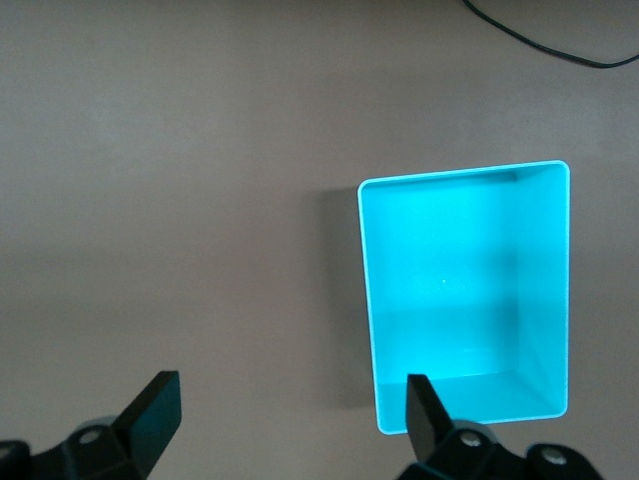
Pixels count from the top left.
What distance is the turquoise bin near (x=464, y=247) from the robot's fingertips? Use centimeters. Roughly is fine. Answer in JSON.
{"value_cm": 43}
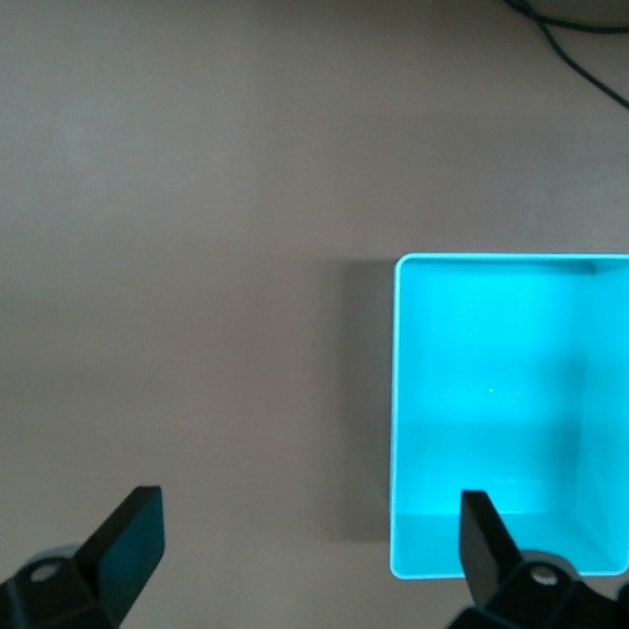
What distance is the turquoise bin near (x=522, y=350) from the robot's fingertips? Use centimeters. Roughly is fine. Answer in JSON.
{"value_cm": 44}
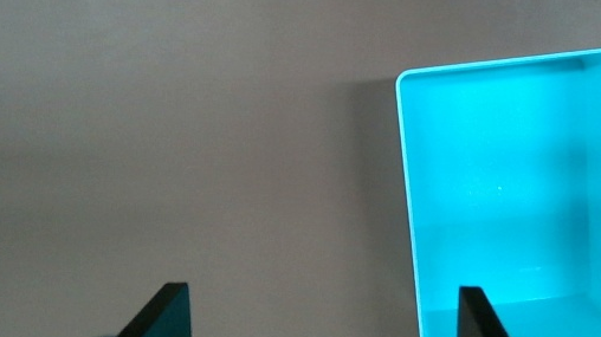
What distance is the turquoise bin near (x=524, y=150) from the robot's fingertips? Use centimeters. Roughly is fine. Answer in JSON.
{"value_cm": 43}
